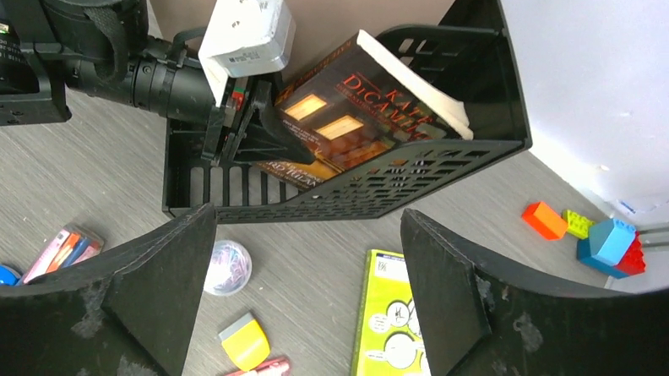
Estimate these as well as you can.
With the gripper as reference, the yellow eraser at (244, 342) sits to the left.
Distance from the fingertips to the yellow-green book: 0.341 m.
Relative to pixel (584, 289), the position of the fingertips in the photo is higher.
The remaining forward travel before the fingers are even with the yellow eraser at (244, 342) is 0.028 m.
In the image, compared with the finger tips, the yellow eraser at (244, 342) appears lower.
